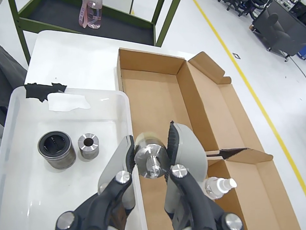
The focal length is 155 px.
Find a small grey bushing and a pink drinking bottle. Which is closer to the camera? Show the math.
Small grey bushing: at (89, 146), depth ≈ 31.1 cm
Pink drinking bottle: at (92, 3), depth ≈ 71.1 cm
Comparison: 31.1 < 71.1
Closer: small grey bushing
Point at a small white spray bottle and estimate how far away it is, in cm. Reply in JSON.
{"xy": [218, 185], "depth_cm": 26.6}
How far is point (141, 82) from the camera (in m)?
0.473
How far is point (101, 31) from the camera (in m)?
0.801
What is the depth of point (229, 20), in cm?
285.9
